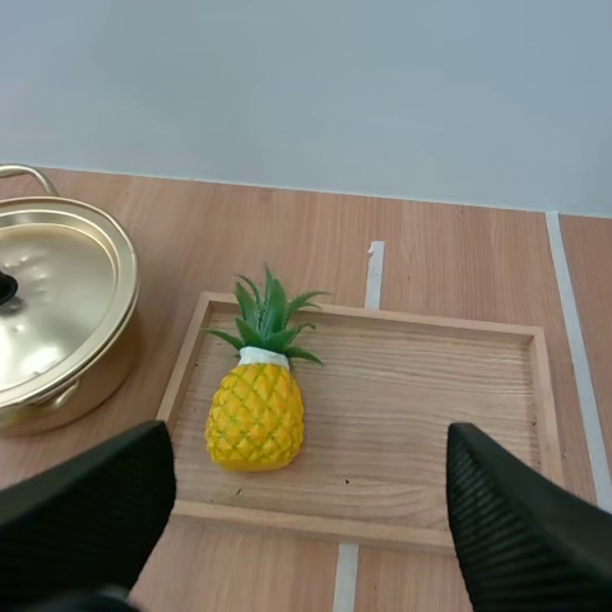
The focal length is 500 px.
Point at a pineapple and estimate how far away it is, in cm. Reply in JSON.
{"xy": [255, 413], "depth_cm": 27.6}
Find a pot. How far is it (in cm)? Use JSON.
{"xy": [46, 267], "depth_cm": 31.7}
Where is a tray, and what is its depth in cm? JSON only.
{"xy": [400, 376], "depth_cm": 35.6}
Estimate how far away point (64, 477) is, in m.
0.082
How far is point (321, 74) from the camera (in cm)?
37.9
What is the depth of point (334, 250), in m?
0.433
